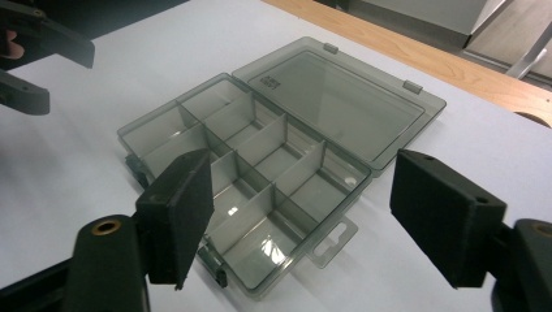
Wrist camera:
Pixel x=117, y=74: more than 0.2 metres from the lens or not?
Answer:
Yes
Camera distance of pixel x=233, y=289? A rough figure will do.
Answer:
About 0.21 metres
Report the depth value at pixel x=215, y=219. A rough figure will do.
Answer:
About 0.25 metres
How far is pixel x=488, y=104 from where the picture was taken? A rough figure will do.
Answer:
About 0.32 metres
How much farther into the scene does pixel x=436, y=86 lie than pixel x=358, y=297? A rough figure will do.
Answer:
About 0.14 metres
What's the z-distance of pixel x=352, y=157 from the camera? A rough figure will do.
Answer:
About 0.24 metres
